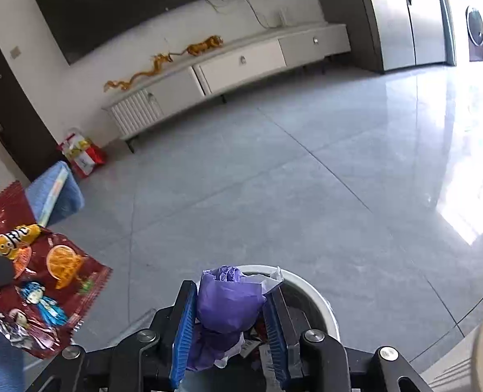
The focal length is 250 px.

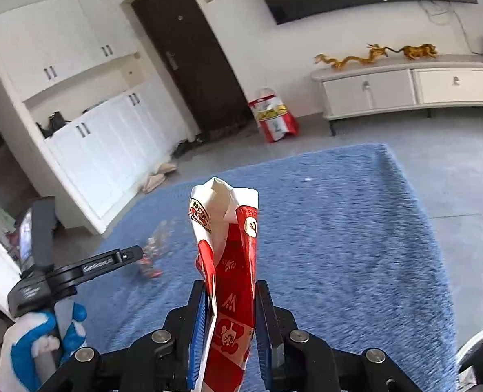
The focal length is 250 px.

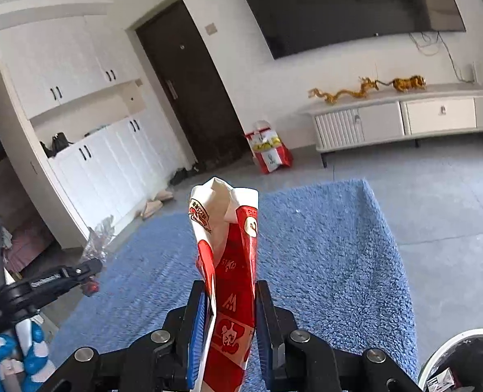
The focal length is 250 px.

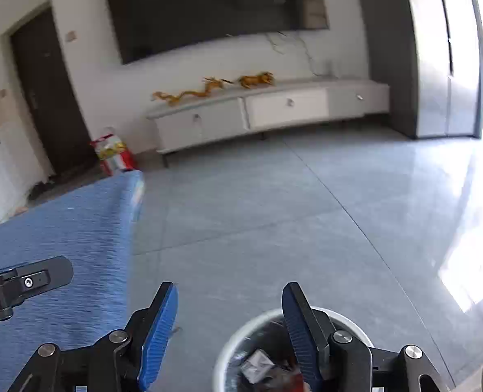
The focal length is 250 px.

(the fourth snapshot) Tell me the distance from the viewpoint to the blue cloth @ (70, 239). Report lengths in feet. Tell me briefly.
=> Maybe 1.0 feet.
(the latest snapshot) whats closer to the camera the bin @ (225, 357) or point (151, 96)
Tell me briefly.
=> The nearer one is the bin @ (225, 357).
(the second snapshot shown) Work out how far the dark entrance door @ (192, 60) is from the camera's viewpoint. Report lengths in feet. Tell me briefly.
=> Roughly 8.1 feet.
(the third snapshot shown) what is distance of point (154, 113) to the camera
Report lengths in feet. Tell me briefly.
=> Point (154, 113) sits about 8.9 feet away.
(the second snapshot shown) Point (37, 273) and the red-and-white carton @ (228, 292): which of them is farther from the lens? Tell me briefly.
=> My answer is point (37, 273).
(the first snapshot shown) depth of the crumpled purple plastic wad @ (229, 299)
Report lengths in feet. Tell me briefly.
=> It's roughly 0.3 feet from the lens.
